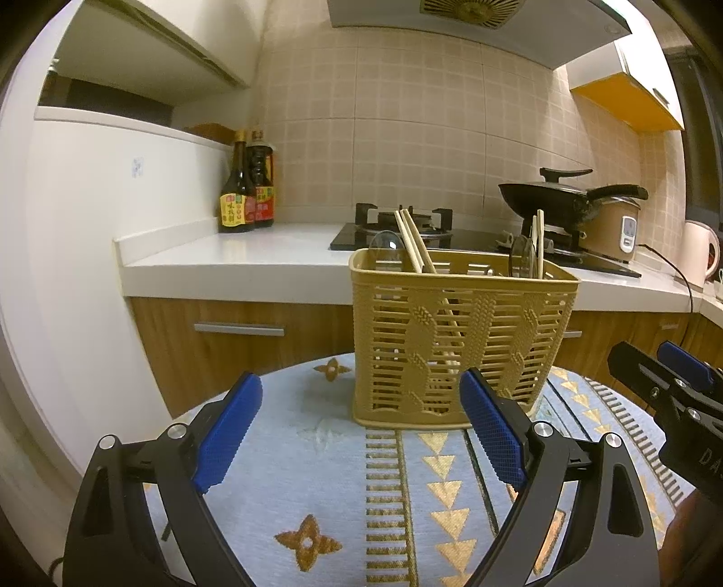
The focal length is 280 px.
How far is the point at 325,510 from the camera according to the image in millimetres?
154

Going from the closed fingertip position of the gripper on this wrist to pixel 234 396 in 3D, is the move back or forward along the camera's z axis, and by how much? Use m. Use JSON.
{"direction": "back", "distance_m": 0.049}

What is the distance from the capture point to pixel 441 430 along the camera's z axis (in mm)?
225

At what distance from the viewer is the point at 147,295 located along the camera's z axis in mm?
335

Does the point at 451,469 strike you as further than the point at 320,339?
No

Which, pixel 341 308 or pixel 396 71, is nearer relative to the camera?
pixel 341 308

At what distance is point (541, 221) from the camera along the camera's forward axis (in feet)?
0.73

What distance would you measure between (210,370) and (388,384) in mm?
325

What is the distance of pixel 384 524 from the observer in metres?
0.14

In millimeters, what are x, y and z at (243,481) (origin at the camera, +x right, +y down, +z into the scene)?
(-93, 142, 169)

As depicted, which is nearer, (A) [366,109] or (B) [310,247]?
(B) [310,247]

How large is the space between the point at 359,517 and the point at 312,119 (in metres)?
0.96

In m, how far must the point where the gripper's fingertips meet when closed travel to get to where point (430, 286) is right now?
0.08

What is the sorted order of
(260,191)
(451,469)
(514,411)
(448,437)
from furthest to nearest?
(260,191) → (448,437) → (451,469) → (514,411)

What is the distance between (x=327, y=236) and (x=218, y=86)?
27.85 inches

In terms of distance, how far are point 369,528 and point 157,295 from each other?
40.0 centimetres

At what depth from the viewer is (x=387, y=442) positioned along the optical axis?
216 mm

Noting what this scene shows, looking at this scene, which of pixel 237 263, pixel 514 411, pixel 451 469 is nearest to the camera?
pixel 514 411

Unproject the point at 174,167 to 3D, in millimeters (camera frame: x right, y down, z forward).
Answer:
(-389, -274, 432)

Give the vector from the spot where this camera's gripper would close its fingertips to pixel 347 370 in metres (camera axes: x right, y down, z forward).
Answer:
(-0.017, 0.047, 0.182)

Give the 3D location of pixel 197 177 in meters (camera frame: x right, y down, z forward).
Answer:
(-0.388, -0.289, 0.528)

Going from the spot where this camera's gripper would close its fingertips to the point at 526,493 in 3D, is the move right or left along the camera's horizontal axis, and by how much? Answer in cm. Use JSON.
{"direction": "right", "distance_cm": 3.8}

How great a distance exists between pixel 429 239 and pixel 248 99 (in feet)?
2.55

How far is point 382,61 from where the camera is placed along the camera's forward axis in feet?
2.21

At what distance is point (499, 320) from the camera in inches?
7.20

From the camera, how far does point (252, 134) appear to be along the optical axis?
66.0 centimetres

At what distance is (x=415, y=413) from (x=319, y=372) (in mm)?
129
